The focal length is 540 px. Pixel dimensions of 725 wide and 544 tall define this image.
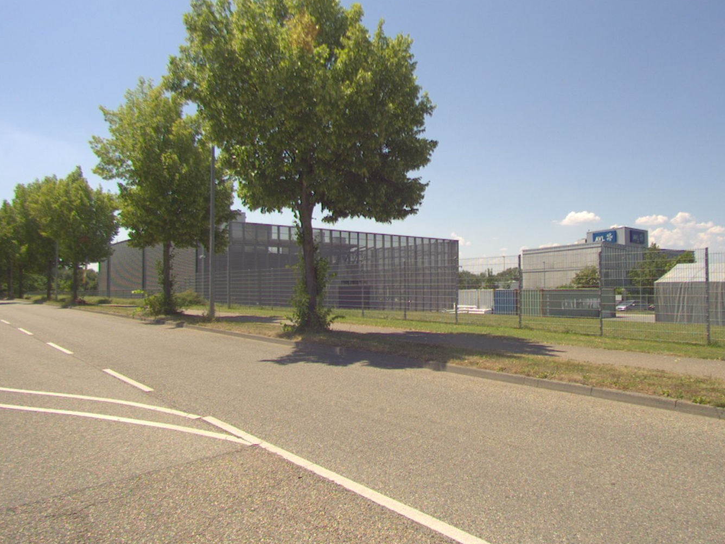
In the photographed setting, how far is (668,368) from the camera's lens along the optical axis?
8.26m

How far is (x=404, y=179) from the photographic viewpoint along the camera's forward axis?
42.2 feet

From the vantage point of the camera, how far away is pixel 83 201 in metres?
35.0

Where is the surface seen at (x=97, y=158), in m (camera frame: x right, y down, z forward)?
(-10.09, -4.24, 21.62)

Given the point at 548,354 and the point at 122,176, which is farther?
the point at 122,176

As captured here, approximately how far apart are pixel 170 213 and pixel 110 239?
19.1m

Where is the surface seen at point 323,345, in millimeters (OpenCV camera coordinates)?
(-810, 1506, 11574)

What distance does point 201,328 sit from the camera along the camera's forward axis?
16.8 metres

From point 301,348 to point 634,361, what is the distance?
21.7 feet

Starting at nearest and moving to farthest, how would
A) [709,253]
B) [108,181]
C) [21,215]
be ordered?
1. [709,253]
2. [108,181]
3. [21,215]

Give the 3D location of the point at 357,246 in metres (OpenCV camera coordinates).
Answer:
(-0.44, -2.73, 60.74)

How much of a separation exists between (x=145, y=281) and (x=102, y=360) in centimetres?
5587

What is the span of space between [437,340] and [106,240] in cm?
3047

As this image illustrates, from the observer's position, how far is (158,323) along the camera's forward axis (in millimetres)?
19738

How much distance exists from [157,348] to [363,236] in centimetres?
4901

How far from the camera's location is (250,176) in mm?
13767

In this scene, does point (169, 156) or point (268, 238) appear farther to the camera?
point (268, 238)

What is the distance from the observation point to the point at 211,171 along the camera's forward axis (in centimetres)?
2189

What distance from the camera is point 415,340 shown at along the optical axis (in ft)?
43.2

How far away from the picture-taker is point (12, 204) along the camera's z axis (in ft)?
147

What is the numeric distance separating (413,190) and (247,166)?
4409mm

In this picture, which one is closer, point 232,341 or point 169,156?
point 232,341

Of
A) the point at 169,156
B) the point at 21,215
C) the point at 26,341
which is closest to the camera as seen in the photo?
the point at 26,341
